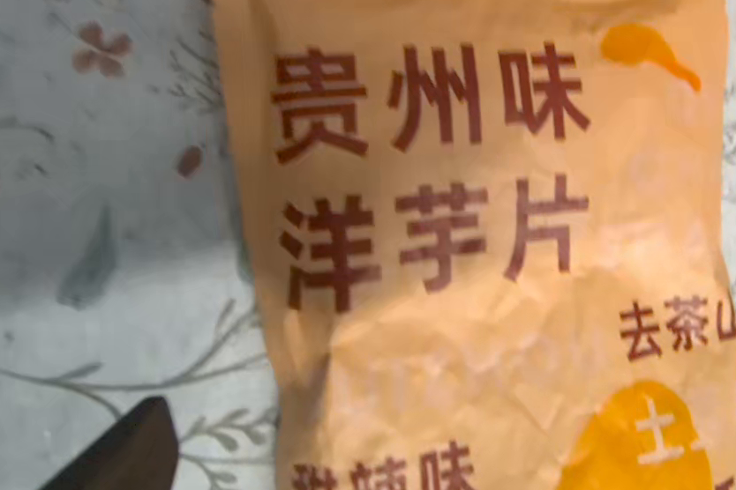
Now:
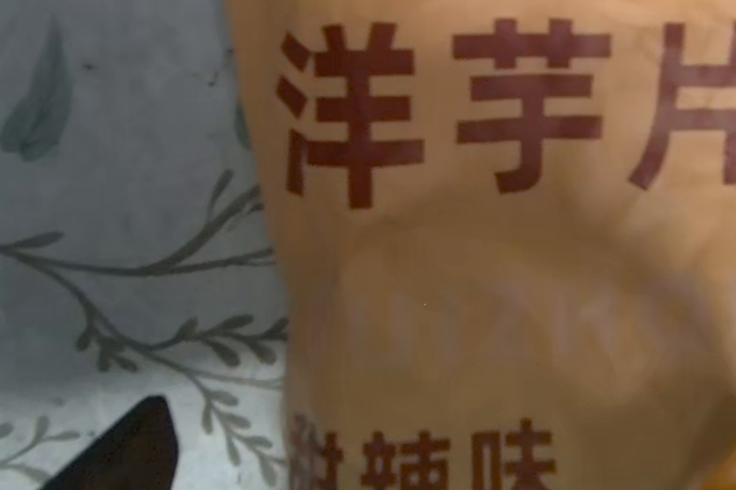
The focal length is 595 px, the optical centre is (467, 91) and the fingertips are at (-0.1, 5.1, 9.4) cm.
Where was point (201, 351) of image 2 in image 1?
[208, 442]
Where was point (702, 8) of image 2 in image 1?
[537, 169]
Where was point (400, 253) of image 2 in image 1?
[368, 338]
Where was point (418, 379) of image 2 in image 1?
[384, 422]
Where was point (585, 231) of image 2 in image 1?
[481, 310]
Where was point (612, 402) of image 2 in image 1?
[504, 421]
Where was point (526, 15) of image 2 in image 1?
[437, 182]
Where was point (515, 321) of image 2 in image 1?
[442, 375]
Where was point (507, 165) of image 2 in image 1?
[431, 274]
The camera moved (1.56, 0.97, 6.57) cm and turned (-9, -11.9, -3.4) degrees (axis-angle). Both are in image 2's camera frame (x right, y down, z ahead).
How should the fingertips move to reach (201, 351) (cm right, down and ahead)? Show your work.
In image 1: (208, 442)
Lens distortion: small
With the camera's turn undone = (208, 442) rotated by (9, 11.9, 3.4) degrees = (343, 298)
Shift in x = 343 - 201 = 142 px
Pixels from centre = 343 - 467 = -124 px
Depth = (focal length * move right - pixels from centre * move ahead) / shift = (595 * 1.56 - (-124) * 6.57) / 142 = (928.2 - (-814.68)) / 142 = 1742.88 / 142 = 12.3 cm
Right of the camera ≈ -5.5 cm
Down from the camera ≈ 5.0 cm
From the fingertips = (right, down, depth) - fingertips = (-5.5, 5.0, 12.3) - (-0.1, 5.1, 9.4) = (-5.4, -0.1, 2.9) cm
If I closed now, would that point be between the fingertips? no
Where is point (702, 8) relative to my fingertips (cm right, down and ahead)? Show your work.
In image 1: (537, 169)
Lens distortion: small, but non-square pixels can throw off triangulation
Depth ≈ 9.5 cm
Right of the camera = (x - centre x) * depth / focal length = (702 - 467) * 9.5 / 595 = 3.8 cm
Down from the camera = (y - centre y) * depth / focal length = (8 - 91) * 9.5 / 595 = -1.3 cm
From the fingertips = (right, down, depth) - fingertips = (3.8, -1.3, 9.5) - (-0.1, 5.1, 9.4) = (3.9, -6.4, 0.1) cm
If I closed now, would that point be between the fingertips? no
